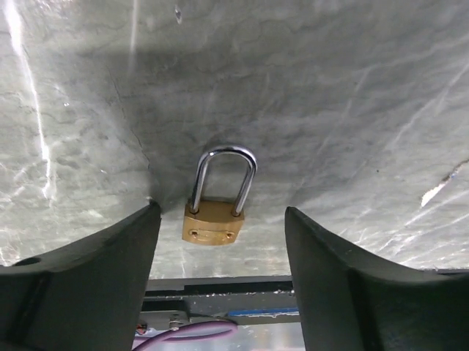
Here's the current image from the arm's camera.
Taking image rows numbered from the bottom, is the row of the silver shackle minus the row of the brass padlock negative or positive?
A: negative B: positive
B
Treated as a south-up map, would the brass padlock lie to the south of the silver shackle?
A: yes B: no
B
